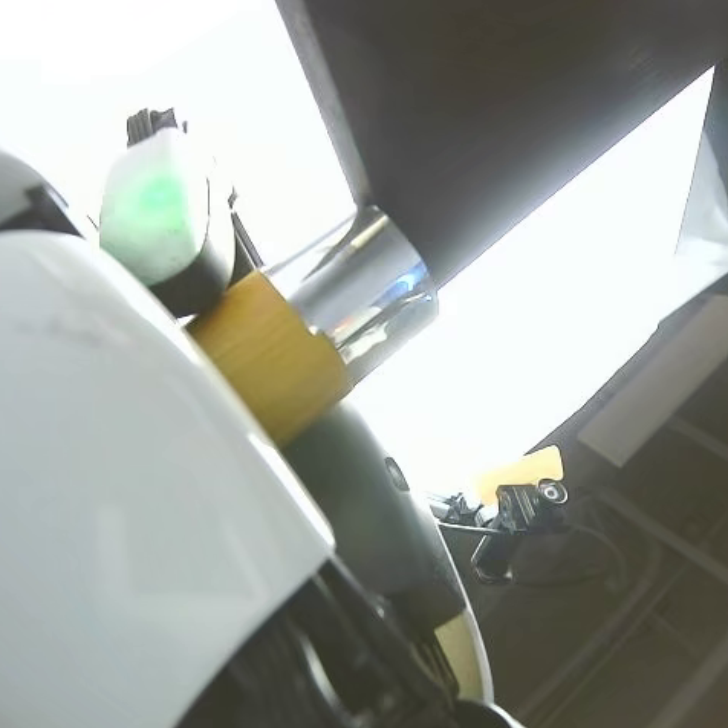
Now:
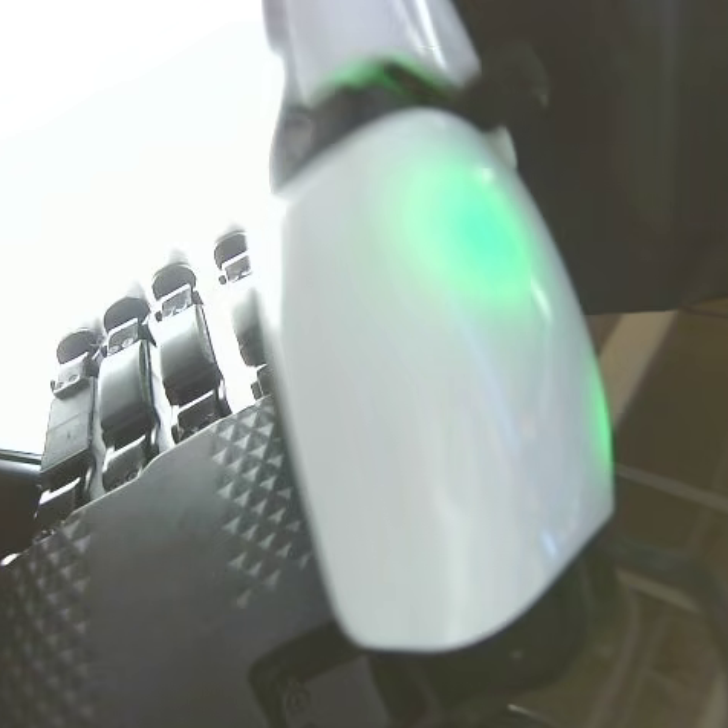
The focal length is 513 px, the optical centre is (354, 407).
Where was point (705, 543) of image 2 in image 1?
out of view
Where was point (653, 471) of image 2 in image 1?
[721, 438]
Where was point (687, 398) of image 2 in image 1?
out of view
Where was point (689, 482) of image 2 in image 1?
out of view
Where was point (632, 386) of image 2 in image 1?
out of view
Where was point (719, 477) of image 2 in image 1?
out of view
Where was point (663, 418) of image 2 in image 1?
out of view
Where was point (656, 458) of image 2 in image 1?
out of view
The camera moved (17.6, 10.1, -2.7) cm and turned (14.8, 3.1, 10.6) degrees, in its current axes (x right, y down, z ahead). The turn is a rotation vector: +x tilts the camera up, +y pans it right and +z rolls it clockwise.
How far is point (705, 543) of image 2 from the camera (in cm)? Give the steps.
In image 1: out of view, so can't triangulate
Depth by eye ≈ 173.5 cm
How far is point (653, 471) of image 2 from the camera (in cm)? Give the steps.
In image 1: (721, 438)
Lens distortion: too large to triangulate
Depth by eye ≈ 186.2 cm
